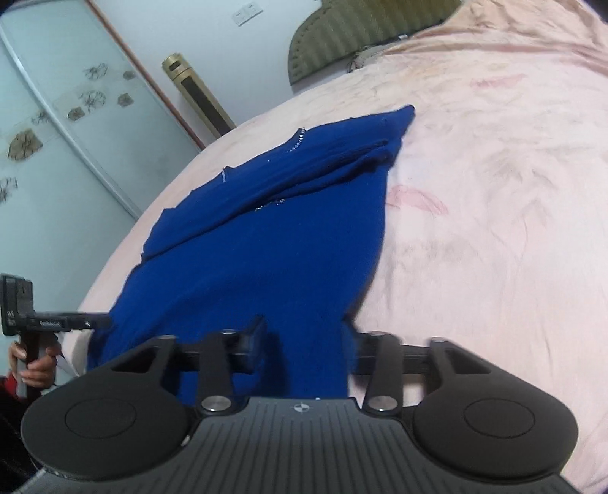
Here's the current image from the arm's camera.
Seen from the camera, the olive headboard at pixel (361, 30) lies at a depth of 117.8 centimetres.
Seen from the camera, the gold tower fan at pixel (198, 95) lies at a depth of 134.7 centimetres.
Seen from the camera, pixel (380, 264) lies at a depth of 18.3 centimetres.
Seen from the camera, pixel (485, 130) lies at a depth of 21.2 centimetres.
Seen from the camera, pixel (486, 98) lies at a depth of 24.5 centimetres.
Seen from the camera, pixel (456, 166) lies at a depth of 20.5 centimetres.
